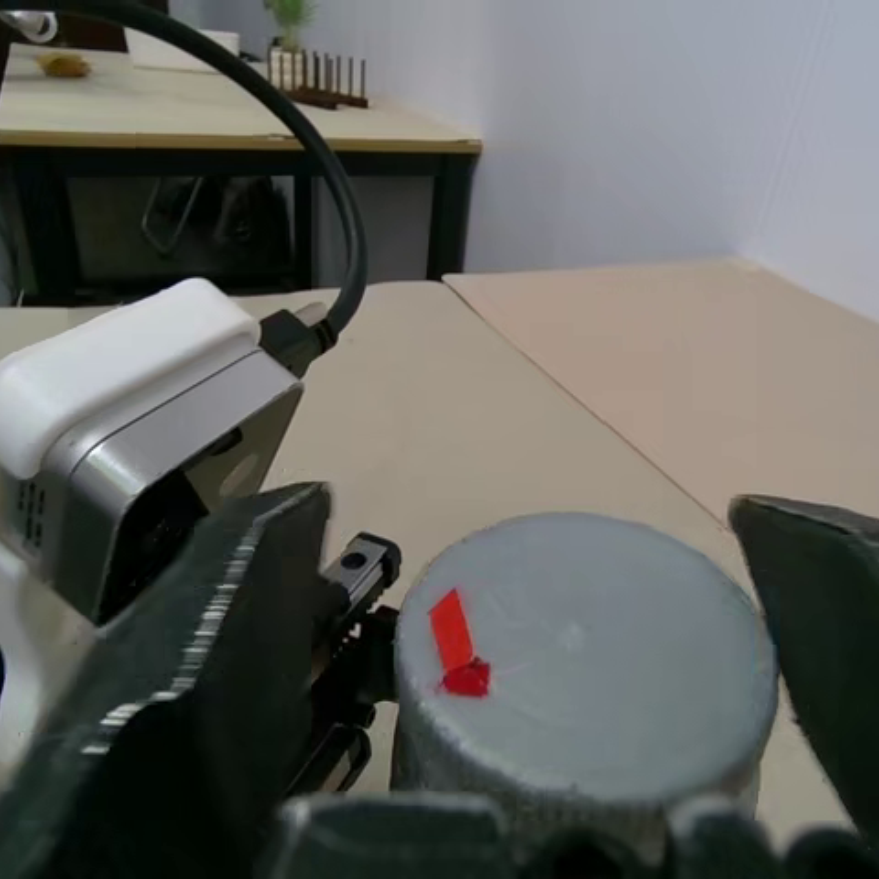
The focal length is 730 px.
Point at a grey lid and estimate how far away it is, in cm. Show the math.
Location: (583, 667)
Endpoints: (396, 642), (776, 715)
Size in pixels = sqrt((776 - 396)^2 + (715 - 642)^2) = 387 px
Real size: about 4.2 cm
Distance from the camera = focal length * real size / size in pixels = 730 * 4.2 / 387 = 7.9 cm
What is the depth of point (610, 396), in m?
0.517
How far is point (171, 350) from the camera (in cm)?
11.4
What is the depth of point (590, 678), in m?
0.080
